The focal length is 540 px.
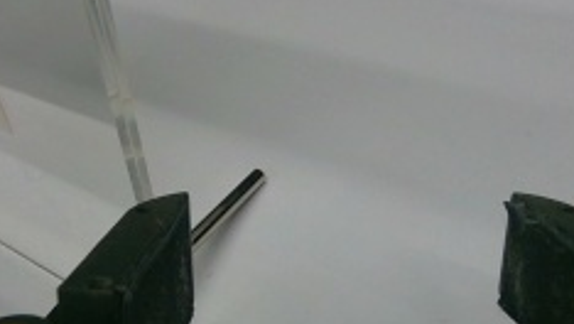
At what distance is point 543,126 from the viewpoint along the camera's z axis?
201 mm

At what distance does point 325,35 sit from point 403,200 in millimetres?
112

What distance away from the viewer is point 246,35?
10.89 inches

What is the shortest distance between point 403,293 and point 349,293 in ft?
0.054

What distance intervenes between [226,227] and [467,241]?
0.270ft

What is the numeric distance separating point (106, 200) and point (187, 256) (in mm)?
123

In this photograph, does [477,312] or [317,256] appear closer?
[477,312]

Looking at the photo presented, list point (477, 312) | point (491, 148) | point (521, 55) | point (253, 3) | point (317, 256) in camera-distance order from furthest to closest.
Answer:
1. point (253, 3)
2. point (521, 55)
3. point (491, 148)
4. point (317, 256)
5. point (477, 312)

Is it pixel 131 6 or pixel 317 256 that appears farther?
pixel 131 6

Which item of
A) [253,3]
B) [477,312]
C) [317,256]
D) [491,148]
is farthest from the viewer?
[253,3]

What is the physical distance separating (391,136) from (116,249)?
14.8cm

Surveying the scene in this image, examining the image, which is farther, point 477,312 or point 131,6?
point 131,6

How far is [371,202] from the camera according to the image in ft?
0.616

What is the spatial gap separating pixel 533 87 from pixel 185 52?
16.4cm

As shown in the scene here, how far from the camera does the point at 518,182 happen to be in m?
0.184

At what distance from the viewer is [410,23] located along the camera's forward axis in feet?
0.862

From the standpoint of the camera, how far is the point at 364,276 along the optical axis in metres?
0.167

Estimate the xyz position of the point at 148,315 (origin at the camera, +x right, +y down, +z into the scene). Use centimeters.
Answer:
(-2.0, 2.2, 7.5)

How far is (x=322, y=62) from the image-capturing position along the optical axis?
9.87 inches

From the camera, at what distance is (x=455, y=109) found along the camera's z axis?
0.215 m

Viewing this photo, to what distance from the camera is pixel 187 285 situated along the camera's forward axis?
9.5 centimetres

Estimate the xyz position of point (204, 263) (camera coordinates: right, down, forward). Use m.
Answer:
(-0.028, 0.035, 0.180)

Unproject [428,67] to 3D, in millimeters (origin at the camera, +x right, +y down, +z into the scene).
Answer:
(62, -41, 236)
